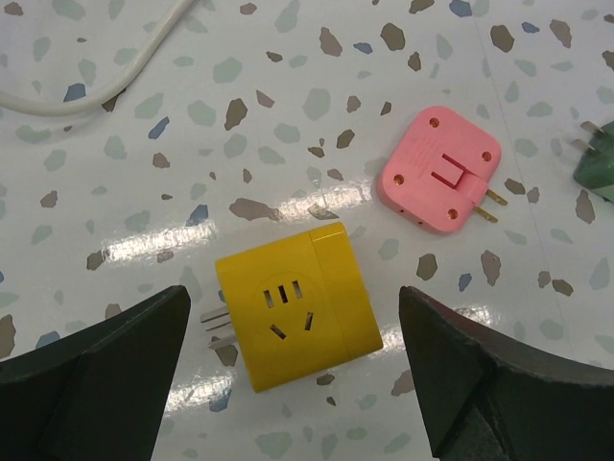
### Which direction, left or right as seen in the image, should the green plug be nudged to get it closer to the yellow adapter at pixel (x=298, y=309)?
left

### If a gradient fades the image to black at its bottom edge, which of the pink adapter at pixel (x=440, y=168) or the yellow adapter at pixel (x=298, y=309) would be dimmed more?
the yellow adapter

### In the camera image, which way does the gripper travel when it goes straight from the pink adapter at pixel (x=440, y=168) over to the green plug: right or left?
right

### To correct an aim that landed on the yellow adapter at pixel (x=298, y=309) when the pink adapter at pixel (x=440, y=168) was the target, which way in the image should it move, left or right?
right

